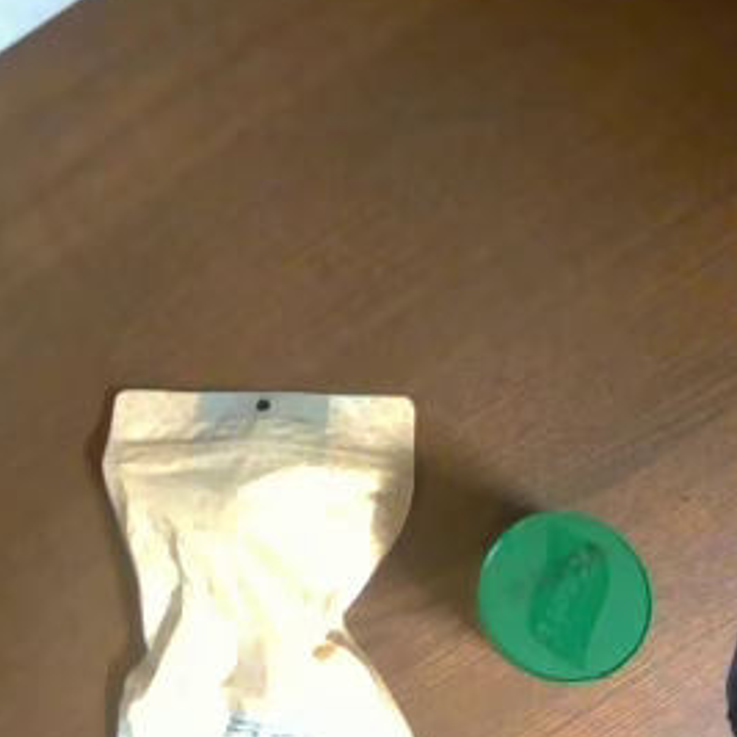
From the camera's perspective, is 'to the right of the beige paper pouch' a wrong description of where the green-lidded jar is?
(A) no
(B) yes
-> (A)
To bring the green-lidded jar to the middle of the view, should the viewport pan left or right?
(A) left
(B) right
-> (B)
